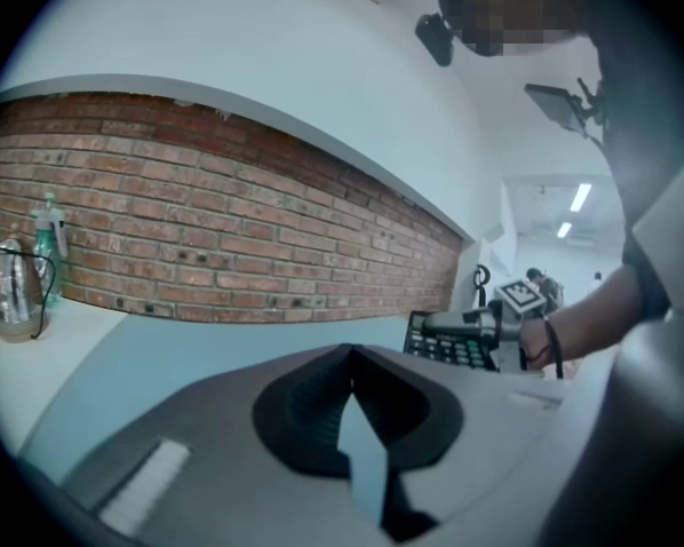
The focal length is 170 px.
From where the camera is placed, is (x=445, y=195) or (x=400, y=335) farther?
(x=445, y=195)

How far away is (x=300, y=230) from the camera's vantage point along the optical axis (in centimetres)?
60.0

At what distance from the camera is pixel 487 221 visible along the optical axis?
49.45 inches

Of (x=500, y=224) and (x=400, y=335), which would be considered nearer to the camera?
(x=400, y=335)

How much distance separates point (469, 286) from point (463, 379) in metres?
1.75

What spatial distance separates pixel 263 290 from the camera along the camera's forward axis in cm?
56.6

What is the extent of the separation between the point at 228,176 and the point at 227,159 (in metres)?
0.06

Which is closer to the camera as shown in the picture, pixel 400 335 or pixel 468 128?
pixel 400 335

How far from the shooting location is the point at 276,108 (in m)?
0.34

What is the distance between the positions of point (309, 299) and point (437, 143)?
3.547ft

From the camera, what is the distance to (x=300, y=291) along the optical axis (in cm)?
64.2

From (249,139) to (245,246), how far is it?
13.94 inches

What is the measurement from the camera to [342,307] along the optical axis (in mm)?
767

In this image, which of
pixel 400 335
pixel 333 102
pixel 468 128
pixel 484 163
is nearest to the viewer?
pixel 333 102

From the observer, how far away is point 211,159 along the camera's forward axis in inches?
15.40

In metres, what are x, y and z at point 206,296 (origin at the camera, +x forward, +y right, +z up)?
(0.467, -0.422, -0.078)

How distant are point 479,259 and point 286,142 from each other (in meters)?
1.72

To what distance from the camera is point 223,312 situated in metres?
0.50

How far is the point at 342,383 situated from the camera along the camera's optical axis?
3.91 inches

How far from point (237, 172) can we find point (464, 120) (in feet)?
6.00

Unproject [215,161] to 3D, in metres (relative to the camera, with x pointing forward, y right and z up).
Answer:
(0.401, -0.386, 0.330)

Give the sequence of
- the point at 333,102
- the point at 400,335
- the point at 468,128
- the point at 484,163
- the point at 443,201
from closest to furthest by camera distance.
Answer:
the point at 333,102 → the point at 400,335 → the point at 443,201 → the point at 468,128 → the point at 484,163

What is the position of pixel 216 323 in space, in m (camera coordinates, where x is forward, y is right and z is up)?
(0.494, -0.408, -0.166)
